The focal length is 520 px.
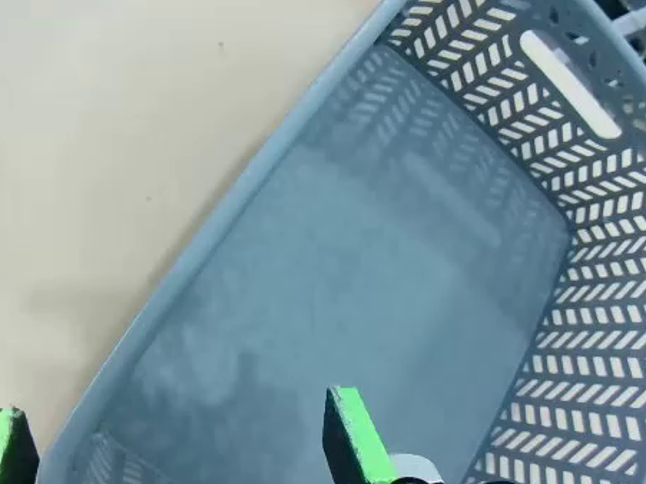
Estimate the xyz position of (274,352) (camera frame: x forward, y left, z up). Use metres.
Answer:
(0.259, 0.025, -0.056)

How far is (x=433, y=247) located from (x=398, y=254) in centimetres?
2.5

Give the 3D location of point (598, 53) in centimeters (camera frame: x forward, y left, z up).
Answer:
(24.3, -15.1, 10.4)

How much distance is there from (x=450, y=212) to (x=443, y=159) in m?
0.034

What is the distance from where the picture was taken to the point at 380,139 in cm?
30.4

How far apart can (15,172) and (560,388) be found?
32.9 centimetres

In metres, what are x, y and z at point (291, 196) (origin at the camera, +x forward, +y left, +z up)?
(0.277, 0.017, 0.024)

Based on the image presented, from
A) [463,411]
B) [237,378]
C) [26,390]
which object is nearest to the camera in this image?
[26,390]

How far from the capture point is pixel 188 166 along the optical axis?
0.259m

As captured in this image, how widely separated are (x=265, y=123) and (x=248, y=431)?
0.539 feet

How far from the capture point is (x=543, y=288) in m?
0.339

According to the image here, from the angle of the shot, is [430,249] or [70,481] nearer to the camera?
[70,481]

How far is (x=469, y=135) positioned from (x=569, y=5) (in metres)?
0.120

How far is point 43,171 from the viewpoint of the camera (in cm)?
23.0

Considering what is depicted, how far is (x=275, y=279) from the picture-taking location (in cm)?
26.6

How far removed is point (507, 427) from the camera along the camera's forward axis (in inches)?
11.79

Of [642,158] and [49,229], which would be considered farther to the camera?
[642,158]

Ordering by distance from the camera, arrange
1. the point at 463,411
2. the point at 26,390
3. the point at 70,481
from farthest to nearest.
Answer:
the point at 463,411 > the point at 26,390 > the point at 70,481

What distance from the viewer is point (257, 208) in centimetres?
26.8

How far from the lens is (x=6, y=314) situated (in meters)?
0.212

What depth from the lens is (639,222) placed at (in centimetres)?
30.7

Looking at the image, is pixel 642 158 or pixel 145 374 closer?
pixel 145 374

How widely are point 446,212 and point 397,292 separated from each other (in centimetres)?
6.2
